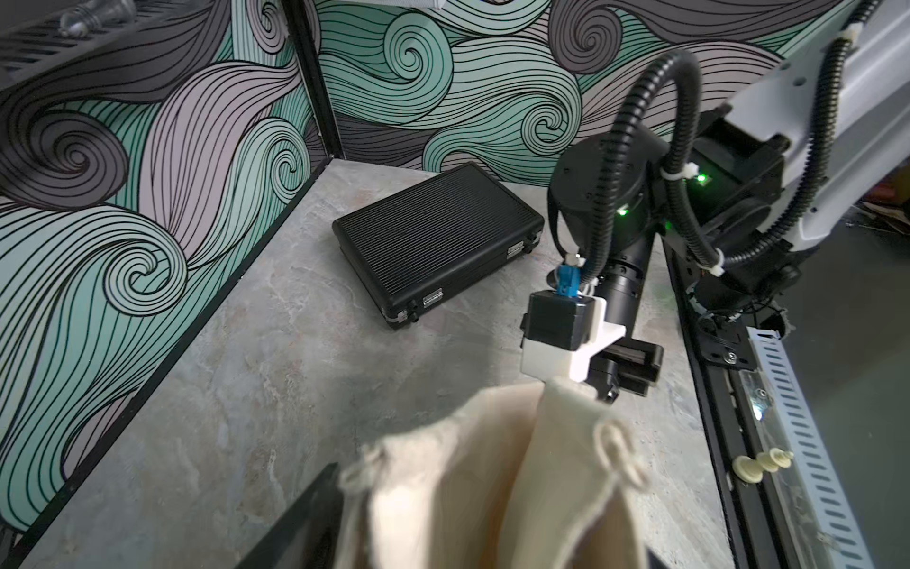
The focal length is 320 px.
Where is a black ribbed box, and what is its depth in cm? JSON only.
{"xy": [424, 242], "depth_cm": 49.9}
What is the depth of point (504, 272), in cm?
53.5
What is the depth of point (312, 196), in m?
0.672
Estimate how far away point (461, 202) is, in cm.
55.3
